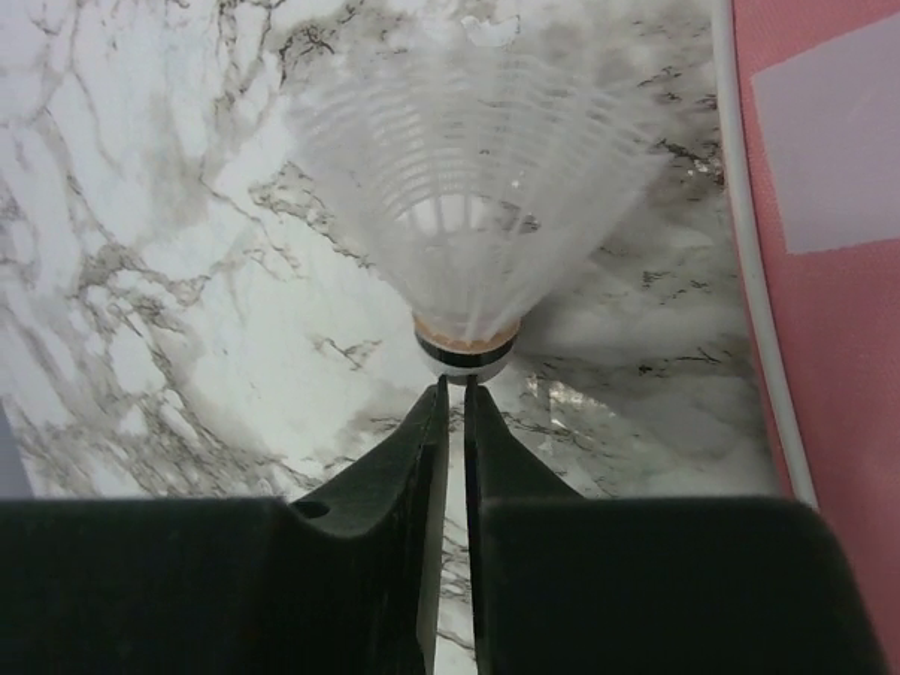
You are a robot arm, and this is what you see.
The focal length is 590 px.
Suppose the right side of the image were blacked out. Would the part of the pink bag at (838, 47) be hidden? yes
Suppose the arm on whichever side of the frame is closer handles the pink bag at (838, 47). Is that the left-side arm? no
